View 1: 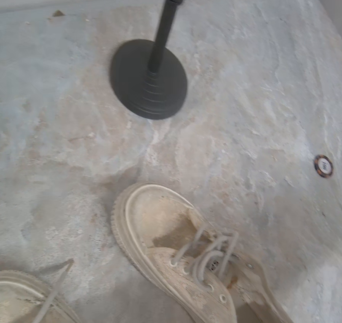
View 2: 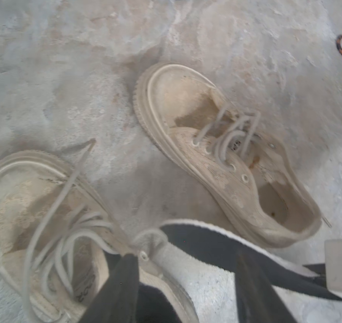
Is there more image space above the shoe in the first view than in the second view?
Yes.
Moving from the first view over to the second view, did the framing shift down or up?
Down.
